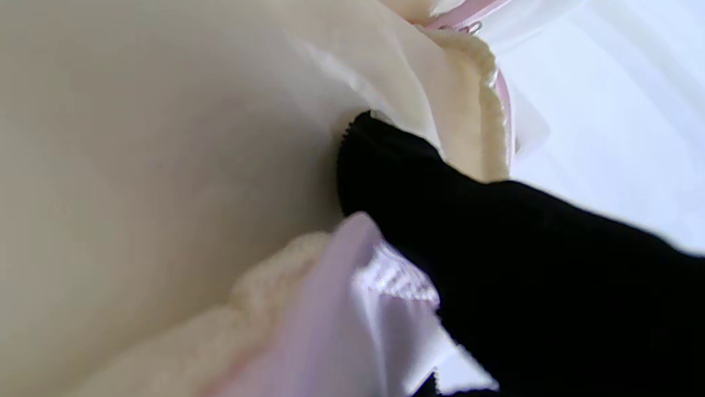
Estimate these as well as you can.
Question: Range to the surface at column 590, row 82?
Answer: Somewhere near 51.4 cm.

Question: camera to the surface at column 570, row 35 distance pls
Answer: Estimated at 52.8 cm.

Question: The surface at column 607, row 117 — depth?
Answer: The camera is 50.5 cm from the surface at column 607, row 117.

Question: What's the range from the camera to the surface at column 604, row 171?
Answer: Around 48.3 cm.

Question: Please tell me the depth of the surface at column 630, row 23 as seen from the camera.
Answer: About 55.0 cm.

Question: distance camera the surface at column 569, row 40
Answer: That's 52.6 cm.

